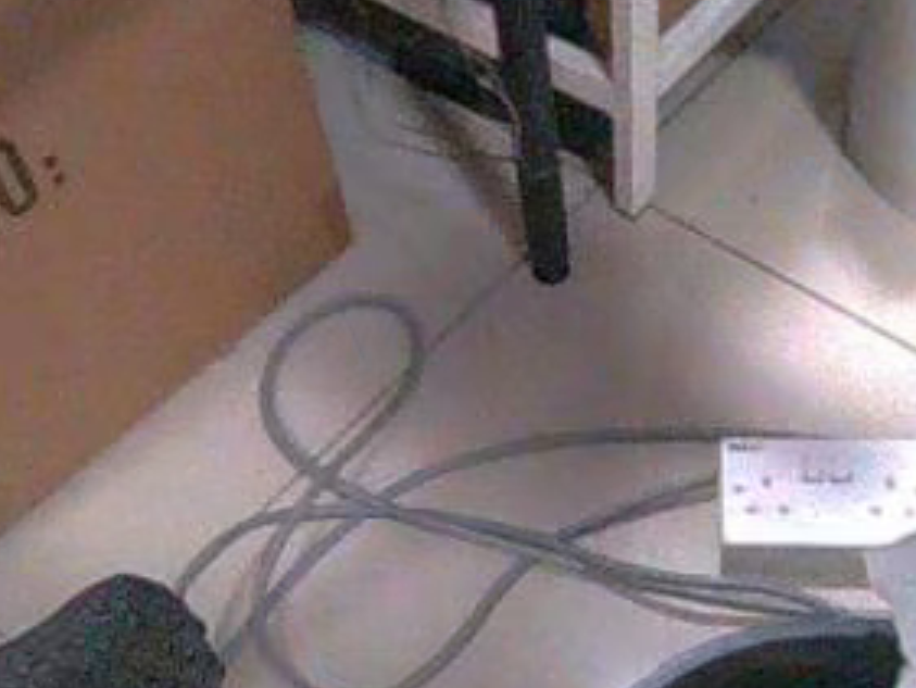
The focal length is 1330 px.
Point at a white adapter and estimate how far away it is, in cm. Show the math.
Location: (803, 503)
Edge pixels: (831, 441), (831, 585)
Size in pixels = 585 - 441 = 144 px
Actual size ~ 9.5 cm
Distance from the camera = focal length * actual size / size in pixels = 1330 * 9.5 / 144 = 87.7 cm
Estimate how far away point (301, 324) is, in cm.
101.6
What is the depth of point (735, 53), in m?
1.120
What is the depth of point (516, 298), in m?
1.012
